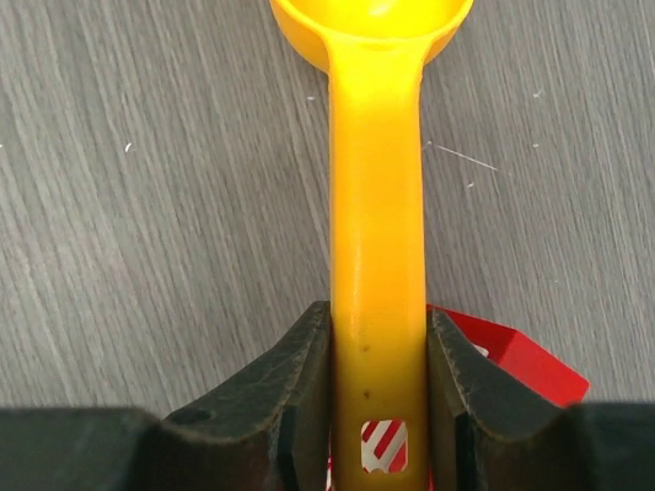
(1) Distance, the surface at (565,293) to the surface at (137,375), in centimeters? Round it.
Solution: 17 cm
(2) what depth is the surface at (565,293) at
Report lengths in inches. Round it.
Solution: 9 in
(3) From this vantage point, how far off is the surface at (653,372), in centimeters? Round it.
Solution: 23 cm
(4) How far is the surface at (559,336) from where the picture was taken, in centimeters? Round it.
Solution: 22 cm
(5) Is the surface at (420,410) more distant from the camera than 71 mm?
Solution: Yes
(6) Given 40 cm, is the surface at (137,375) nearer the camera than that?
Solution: Yes
